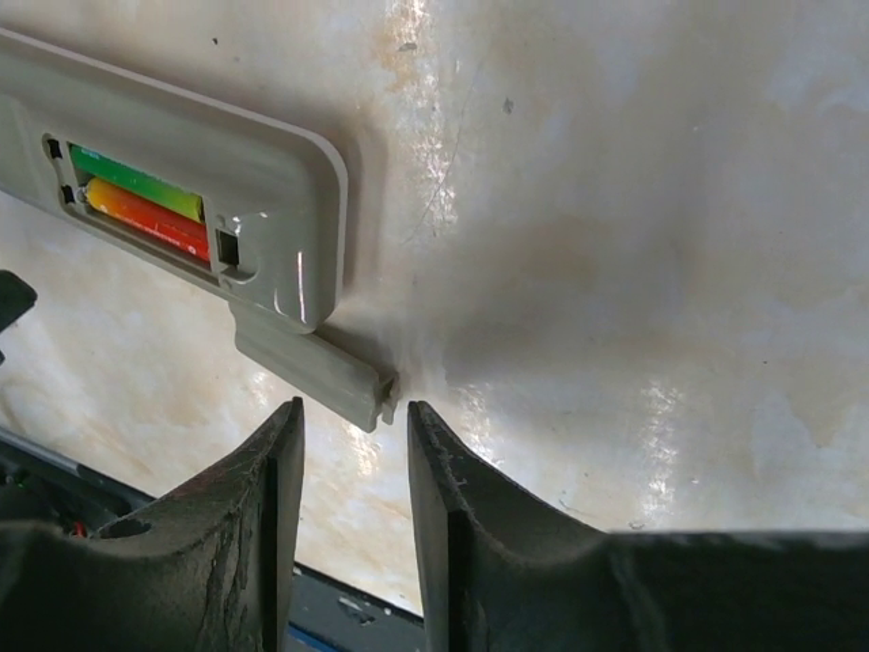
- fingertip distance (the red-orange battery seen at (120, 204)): 80 millimeters
